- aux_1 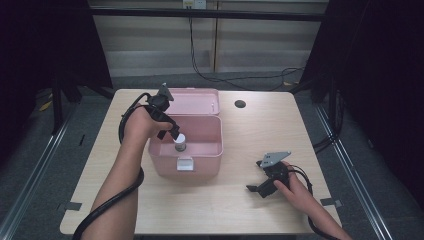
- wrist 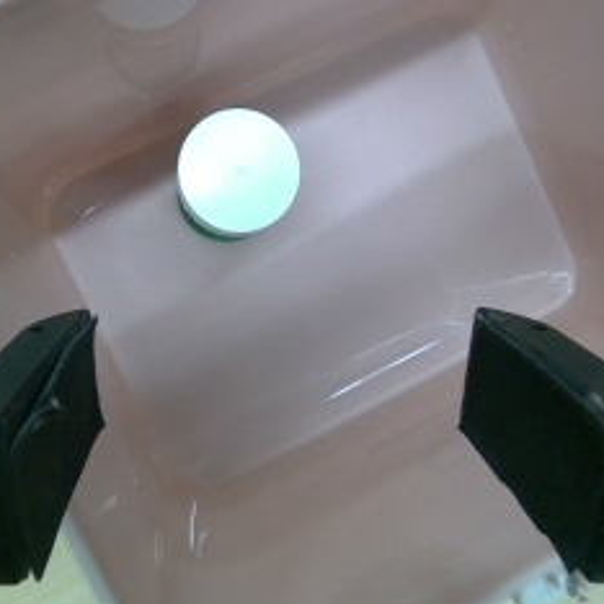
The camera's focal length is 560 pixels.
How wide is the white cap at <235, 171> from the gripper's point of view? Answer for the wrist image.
4.0 centimeters
